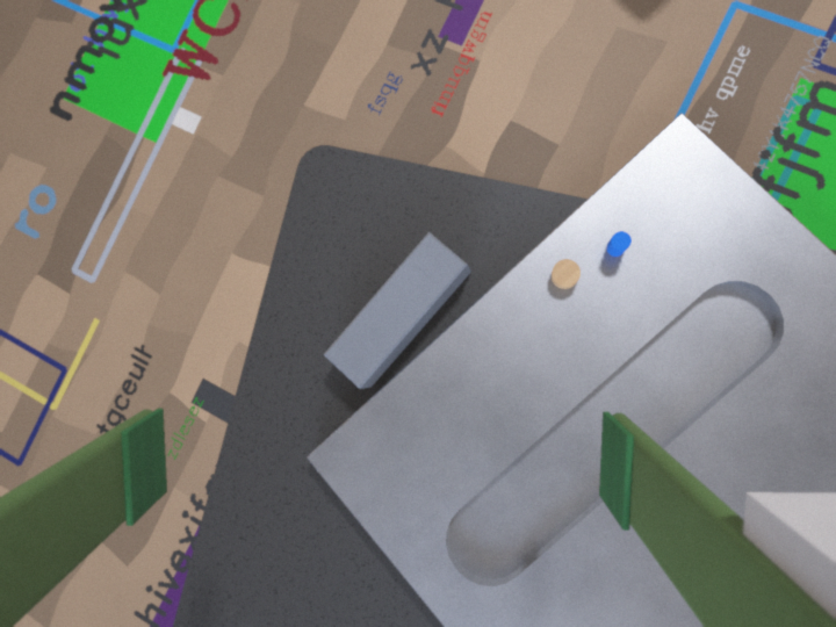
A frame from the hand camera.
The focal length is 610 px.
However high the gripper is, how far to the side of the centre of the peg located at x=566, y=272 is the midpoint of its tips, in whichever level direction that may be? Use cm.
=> 7.3 centimeters.
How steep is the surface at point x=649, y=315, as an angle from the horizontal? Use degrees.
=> 0 deg.
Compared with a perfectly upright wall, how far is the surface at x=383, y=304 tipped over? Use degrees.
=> 90 deg.
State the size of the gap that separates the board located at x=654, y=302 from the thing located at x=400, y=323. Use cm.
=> 0.4 centimeters.
